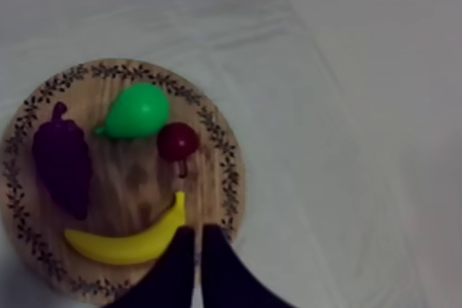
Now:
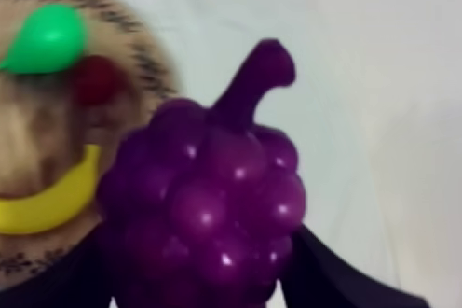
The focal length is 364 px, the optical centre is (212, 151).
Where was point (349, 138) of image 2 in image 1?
[365, 171]
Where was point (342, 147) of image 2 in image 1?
[360, 179]
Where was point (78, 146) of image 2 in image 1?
[169, 193]
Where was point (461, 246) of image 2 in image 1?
out of view
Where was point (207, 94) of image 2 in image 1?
[257, 147]
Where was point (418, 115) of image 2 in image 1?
[417, 145]
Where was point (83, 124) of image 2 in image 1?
[168, 176]
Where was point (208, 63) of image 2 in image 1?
[255, 123]
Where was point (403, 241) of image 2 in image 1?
[418, 250]
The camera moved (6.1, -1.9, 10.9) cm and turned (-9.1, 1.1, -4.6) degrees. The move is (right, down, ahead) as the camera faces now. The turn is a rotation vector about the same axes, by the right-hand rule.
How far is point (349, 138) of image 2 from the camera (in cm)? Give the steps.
Same point in image 1: (365, 171)
Lens distortion: too large to triangulate
Estimated depth ≈ 44.3 cm
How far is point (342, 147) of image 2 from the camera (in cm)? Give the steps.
Same point in image 1: (360, 179)
Lens distortion: too large to triangulate
Estimated depth ≈ 43.9 cm
